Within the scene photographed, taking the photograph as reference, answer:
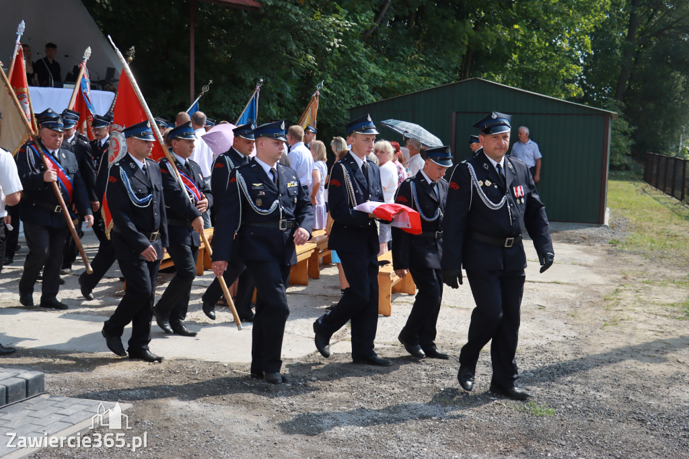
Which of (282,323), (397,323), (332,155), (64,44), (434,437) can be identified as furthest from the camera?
(332,155)

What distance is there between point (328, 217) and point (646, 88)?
40499 millimetres

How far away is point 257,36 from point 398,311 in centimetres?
943

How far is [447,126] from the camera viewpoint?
16859 mm

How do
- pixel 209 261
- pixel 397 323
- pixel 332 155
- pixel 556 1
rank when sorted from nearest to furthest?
pixel 397 323
pixel 209 261
pixel 332 155
pixel 556 1

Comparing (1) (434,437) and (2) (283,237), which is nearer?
(1) (434,437)

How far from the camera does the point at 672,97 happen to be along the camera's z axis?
146ft

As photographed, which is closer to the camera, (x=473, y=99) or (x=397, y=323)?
(x=397, y=323)

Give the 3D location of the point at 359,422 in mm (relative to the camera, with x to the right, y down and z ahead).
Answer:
(100, 1269, 4738)

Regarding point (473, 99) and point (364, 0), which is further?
point (364, 0)

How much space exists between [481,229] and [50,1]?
43.5 feet

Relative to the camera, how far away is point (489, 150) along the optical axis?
5441mm

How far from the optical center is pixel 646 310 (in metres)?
8.38

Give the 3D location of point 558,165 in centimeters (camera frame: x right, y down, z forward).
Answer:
(480, -144, 1619)

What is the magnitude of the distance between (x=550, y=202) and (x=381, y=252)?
958 cm

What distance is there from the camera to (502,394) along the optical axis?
5.35 m

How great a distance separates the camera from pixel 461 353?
5.54 m

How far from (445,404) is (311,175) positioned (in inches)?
204

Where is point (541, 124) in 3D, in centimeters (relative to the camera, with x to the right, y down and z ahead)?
(443, -237, 1622)

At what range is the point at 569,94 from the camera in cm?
3803

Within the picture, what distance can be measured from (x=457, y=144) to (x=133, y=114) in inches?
432

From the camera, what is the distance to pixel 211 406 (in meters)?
4.91

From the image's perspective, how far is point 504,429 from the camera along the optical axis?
469cm
